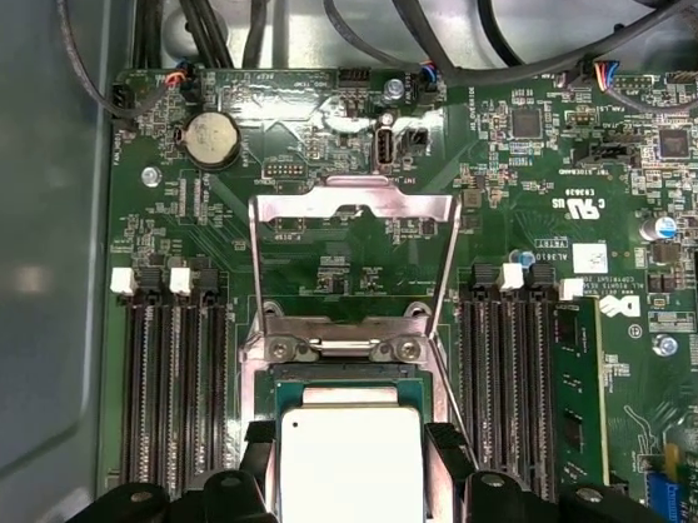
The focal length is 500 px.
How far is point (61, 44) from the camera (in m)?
0.16
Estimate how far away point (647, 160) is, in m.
0.19
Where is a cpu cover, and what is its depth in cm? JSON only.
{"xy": [354, 192], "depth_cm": 13.9}
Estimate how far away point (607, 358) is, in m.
0.18
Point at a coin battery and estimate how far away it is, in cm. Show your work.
Pixel: (212, 139)
Endpoints: (192, 115), (230, 163)
Size in the image = √((230 - 192)² + (163 - 115)²) = 61 px
Real size ≈ 2.3 cm
Distance = focal length × real size / size in the image = 500 × 2.3 / 61 = 18.9 cm
